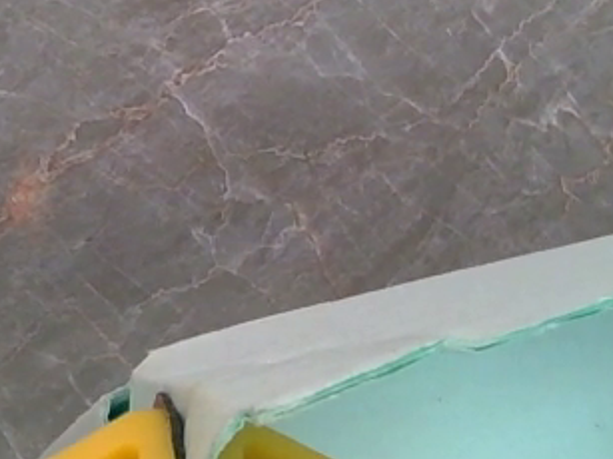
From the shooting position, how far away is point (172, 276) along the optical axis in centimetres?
22.5

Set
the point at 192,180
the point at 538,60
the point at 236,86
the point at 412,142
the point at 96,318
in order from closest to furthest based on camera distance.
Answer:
the point at 96,318, the point at 192,180, the point at 236,86, the point at 412,142, the point at 538,60

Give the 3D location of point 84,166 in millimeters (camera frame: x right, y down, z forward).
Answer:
(-66, -19, 227)

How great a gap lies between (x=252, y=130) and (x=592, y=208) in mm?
131

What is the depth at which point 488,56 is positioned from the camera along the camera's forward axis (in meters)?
0.318

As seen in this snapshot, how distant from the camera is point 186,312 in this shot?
8.74 inches

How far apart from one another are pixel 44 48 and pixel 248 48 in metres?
0.071

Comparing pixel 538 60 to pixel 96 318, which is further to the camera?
pixel 538 60

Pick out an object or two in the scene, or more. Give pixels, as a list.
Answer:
- box [548, 432]

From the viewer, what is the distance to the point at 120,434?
0.279 ft

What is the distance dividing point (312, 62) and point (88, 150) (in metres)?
0.092

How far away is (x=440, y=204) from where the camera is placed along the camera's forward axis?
27.6cm

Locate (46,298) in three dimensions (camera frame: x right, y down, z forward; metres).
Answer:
(-0.070, 0.019, 0.206)

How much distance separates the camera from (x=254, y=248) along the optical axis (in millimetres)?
239

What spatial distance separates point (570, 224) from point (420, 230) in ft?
0.205

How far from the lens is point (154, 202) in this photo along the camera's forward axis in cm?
23.2

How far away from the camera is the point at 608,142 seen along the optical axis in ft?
1.061

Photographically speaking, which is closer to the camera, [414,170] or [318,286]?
[318,286]
